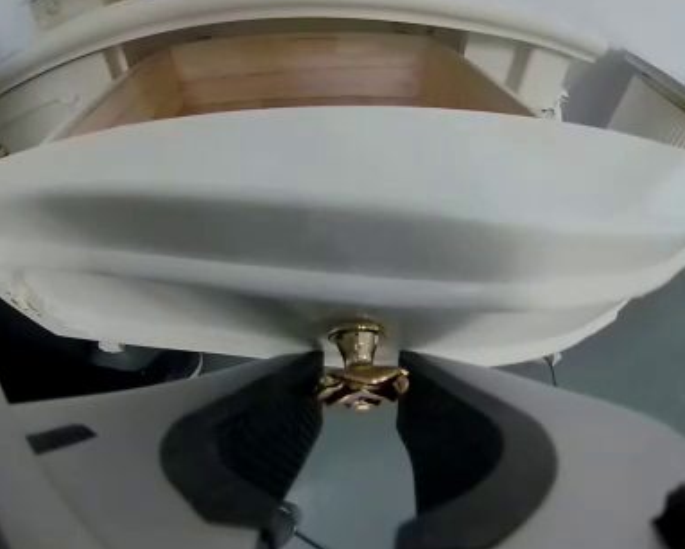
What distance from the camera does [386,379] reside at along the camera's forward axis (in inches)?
3.81

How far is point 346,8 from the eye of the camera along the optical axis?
13.1 centimetres

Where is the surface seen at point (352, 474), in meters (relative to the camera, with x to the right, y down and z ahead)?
(0.015, 0.407, 0.505)

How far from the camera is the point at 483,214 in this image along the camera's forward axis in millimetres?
71

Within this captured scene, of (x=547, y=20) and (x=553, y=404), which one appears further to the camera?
(x=547, y=20)

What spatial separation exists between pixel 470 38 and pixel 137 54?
33.5 centimetres

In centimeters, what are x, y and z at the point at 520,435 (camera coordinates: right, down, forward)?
(4.1, 4.0, 5.5)

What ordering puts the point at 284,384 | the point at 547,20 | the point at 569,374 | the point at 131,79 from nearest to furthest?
1. the point at 284,384
2. the point at 547,20
3. the point at 131,79
4. the point at 569,374

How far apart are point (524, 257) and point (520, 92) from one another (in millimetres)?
264

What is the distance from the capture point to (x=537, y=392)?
68 mm

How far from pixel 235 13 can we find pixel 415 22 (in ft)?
0.433

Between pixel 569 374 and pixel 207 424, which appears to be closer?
pixel 207 424

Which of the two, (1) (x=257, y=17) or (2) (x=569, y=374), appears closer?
(1) (x=257, y=17)

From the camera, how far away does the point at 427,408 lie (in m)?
0.093

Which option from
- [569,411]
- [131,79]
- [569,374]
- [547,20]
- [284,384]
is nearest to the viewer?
[569,411]

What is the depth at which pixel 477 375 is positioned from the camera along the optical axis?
83 mm

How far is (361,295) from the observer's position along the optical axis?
0.090 m

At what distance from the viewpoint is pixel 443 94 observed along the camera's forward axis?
0.200 metres

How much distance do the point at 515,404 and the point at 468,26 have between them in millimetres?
238

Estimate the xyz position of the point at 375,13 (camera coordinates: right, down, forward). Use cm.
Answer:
(2.1, -18.0, 13.5)

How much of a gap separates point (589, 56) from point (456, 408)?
32.9 cm

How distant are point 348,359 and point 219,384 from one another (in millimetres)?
46

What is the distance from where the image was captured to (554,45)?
15.0cm
